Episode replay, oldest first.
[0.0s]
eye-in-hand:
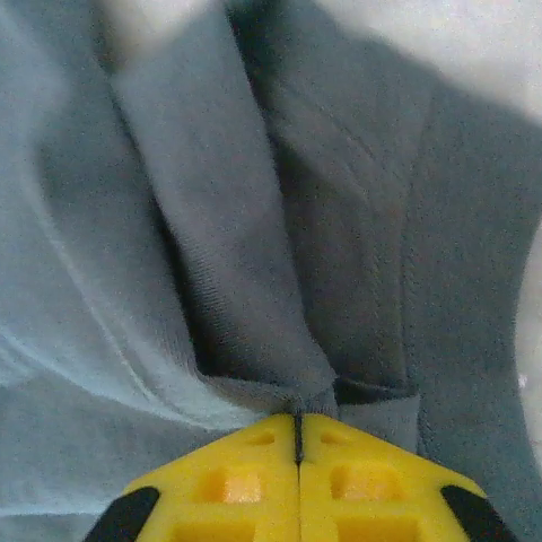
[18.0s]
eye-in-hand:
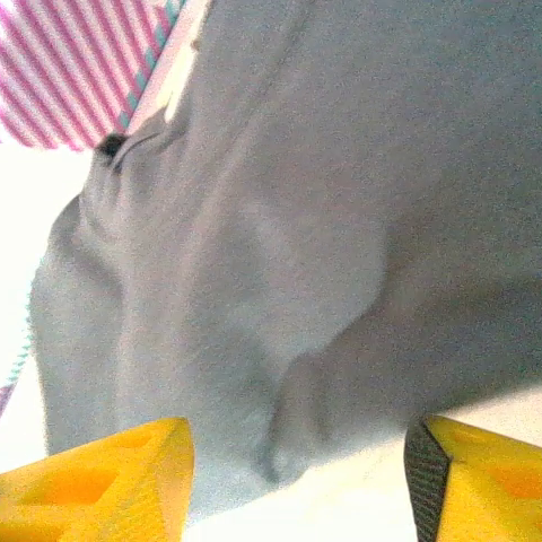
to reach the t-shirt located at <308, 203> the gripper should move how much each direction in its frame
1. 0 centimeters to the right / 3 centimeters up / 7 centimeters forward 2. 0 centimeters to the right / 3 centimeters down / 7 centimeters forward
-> 1. 0 centimeters to the right / 3 centimeters up / 7 centimeters forward
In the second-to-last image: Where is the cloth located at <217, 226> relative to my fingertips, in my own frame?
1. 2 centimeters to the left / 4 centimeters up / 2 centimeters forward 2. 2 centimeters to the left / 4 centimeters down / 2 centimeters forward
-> 1. 2 centimeters to the left / 4 centimeters up / 2 centimeters forward
